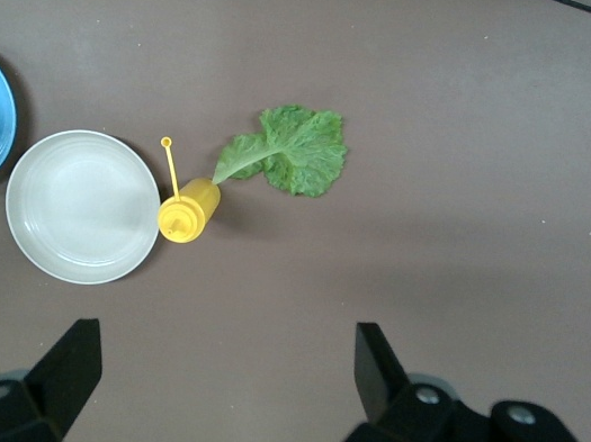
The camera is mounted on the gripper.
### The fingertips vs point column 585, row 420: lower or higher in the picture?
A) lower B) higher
B)

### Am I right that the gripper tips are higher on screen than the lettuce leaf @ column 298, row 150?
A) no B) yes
A)

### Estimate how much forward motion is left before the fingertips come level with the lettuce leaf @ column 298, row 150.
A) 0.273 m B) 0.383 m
B)

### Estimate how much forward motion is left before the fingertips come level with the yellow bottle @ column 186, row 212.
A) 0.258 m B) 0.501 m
A)

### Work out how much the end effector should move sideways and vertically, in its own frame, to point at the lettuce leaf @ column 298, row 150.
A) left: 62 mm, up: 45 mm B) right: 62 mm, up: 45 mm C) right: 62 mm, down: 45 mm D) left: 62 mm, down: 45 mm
B)

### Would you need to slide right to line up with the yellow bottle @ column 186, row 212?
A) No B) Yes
A)

